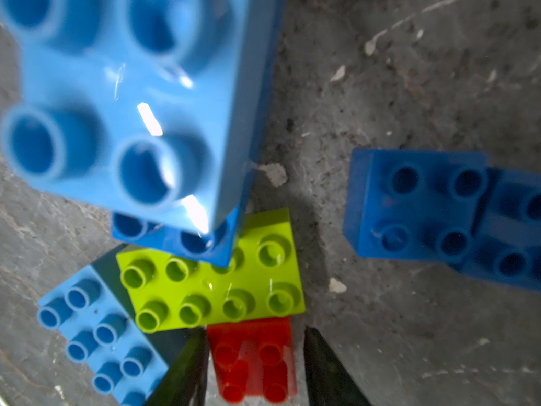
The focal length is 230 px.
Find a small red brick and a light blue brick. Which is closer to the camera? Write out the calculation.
Small red brick: at (252, 360), depth ≈ 8.6 cm
Light blue brick: at (119, 107), depth ≈ 3.2 cm
Compare the depths: 3.2 < 8.6
Closer: light blue brick
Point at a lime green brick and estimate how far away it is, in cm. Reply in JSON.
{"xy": [212, 284], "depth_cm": 8.0}
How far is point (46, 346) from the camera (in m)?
0.123
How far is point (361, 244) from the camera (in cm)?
7.2
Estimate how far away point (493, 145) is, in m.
0.080
